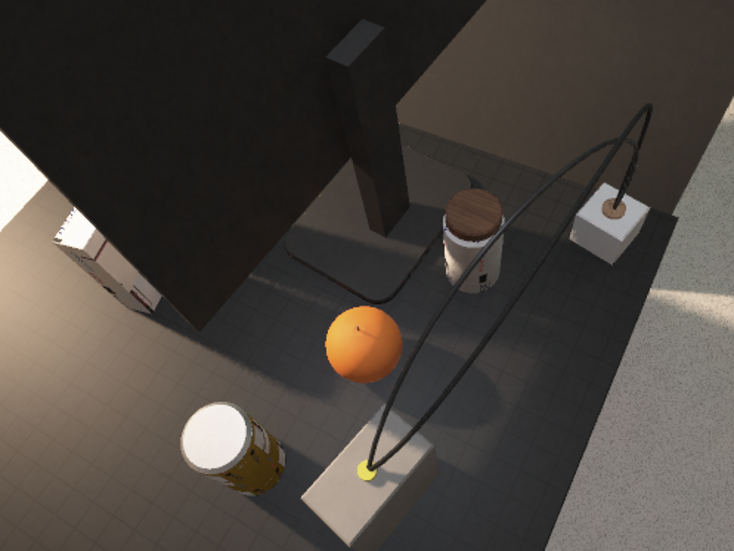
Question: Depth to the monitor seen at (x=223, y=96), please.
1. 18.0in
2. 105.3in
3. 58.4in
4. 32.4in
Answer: 1. 18.0in

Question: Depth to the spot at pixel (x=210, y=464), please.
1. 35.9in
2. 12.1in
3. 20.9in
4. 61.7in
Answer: 3. 20.9in

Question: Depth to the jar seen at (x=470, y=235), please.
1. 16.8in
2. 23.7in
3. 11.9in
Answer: 2. 23.7in

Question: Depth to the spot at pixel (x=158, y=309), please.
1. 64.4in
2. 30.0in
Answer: 2. 30.0in

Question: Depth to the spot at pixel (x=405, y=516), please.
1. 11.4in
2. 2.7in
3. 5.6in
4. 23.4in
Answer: 4. 23.4in

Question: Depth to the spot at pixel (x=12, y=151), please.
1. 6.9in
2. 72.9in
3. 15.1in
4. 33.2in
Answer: 2. 72.9in

